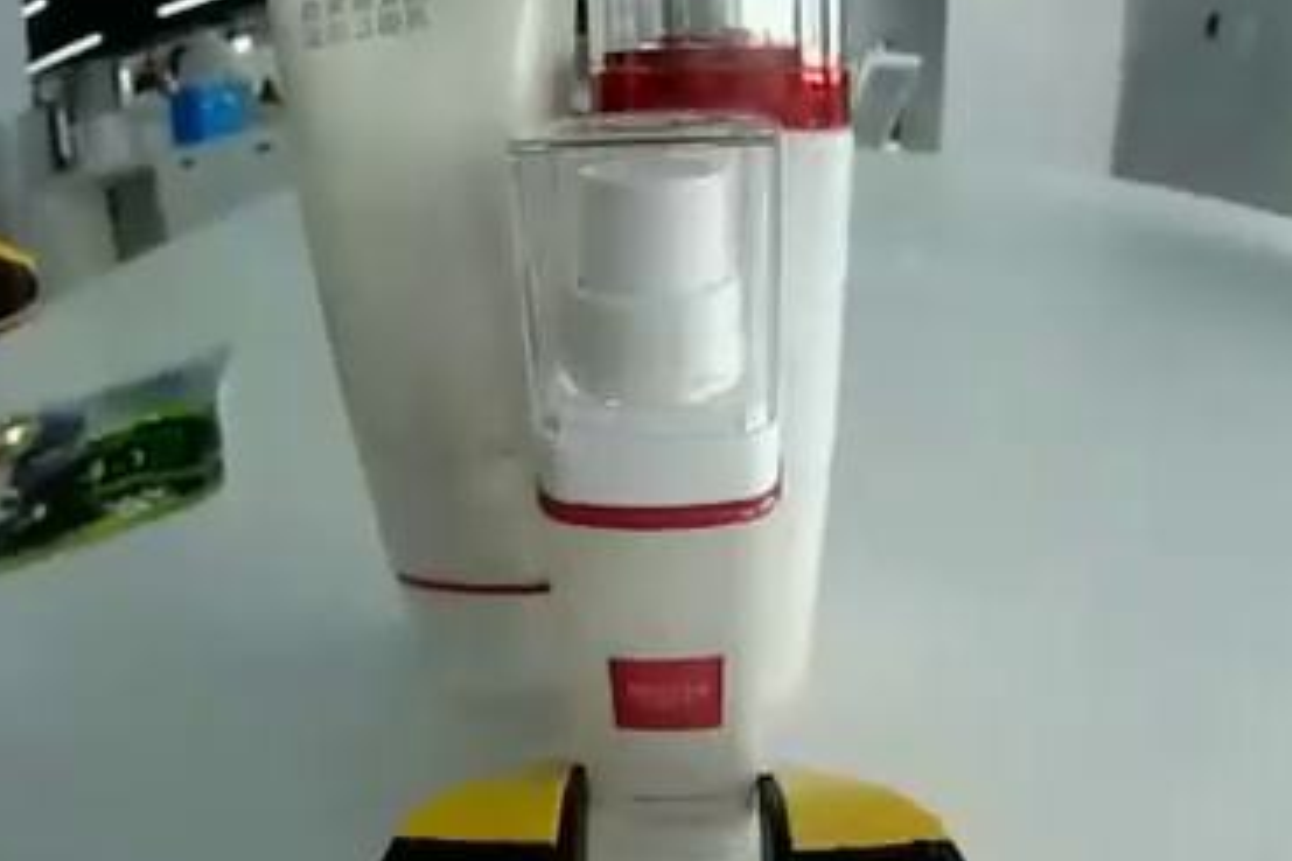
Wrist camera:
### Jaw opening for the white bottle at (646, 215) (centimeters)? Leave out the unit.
3

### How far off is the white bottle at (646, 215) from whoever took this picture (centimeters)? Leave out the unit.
7

